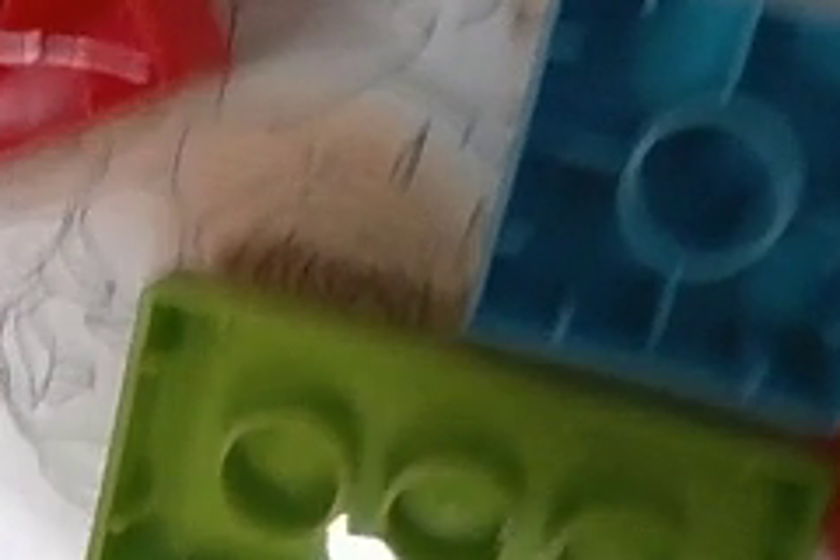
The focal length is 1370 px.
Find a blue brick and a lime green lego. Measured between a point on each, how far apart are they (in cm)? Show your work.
Blue brick: pixel (722, 148), depth ≈ 10.8 cm
Lime green lego: pixel (351, 491), depth ≈ 12.7 cm
Gap across the image ≈ 4.2 cm
Depth gap = 12.7 - 10.8 = 1.9 cm
Straight-line distance = sqrt(gap across the image^2 + depth gap^2) = sqrt(4.2^2 + 1.9^2) = 4.6 cm
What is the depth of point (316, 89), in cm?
13.1
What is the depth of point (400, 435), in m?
0.13
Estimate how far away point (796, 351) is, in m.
0.11
